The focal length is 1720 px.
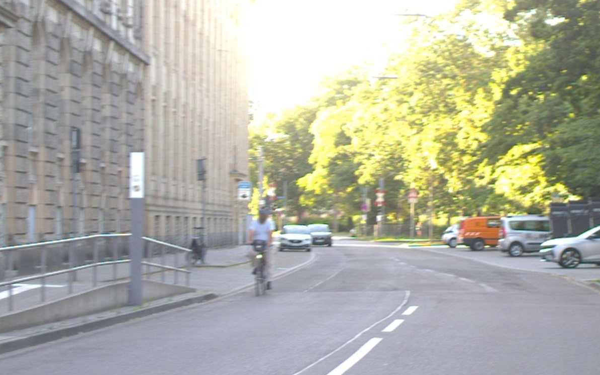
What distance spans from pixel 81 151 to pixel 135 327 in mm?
22169

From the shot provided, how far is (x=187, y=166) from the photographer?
6933cm

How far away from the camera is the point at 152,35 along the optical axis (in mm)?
59209

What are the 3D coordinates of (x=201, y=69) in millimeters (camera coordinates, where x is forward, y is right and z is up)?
(72944, -4188, 4951)

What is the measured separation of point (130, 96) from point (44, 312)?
1234 inches

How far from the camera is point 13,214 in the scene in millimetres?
31466

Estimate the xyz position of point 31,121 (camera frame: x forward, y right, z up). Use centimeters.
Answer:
(3830, -597, 146)

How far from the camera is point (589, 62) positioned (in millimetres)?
48865

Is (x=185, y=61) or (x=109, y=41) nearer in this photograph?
(x=109, y=41)

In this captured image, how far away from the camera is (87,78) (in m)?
45.3

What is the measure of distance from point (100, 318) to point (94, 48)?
937 inches

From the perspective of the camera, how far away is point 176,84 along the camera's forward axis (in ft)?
209

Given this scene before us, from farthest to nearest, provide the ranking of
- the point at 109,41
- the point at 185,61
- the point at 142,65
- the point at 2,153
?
the point at 185,61
the point at 142,65
the point at 109,41
the point at 2,153

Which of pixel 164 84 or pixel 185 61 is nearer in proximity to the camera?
pixel 164 84

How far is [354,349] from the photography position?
1921 centimetres

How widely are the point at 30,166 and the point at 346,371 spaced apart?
74.8ft

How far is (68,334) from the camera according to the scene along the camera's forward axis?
69.6 ft

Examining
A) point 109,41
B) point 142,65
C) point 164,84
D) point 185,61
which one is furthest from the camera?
point 185,61

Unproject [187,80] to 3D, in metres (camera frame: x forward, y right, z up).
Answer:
(69.32, -4.52, 4.28)

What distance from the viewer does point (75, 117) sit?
148 feet

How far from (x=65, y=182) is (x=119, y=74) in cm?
1049

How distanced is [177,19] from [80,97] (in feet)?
70.2

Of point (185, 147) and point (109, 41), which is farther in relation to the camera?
point (185, 147)
